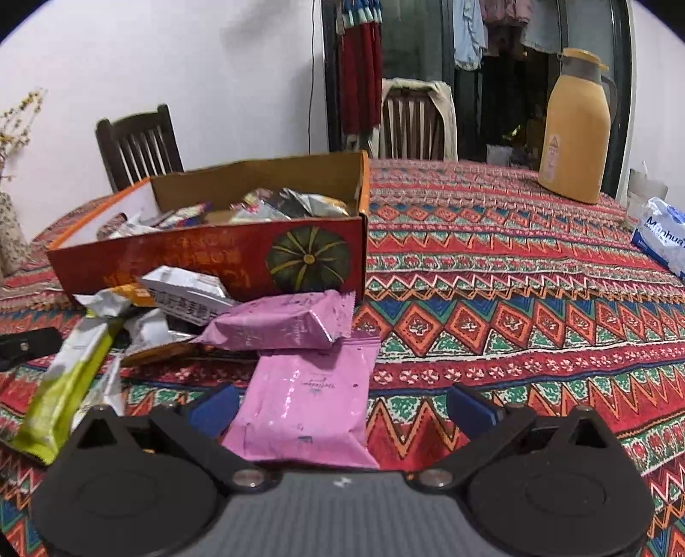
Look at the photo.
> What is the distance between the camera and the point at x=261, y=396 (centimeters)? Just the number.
14.7
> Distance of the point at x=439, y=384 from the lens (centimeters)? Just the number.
17.5
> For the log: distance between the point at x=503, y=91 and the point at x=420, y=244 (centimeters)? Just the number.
367.7
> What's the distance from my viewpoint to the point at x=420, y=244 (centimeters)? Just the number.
30.9
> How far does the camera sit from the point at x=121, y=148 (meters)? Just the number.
0.734
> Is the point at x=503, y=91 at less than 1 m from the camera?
No
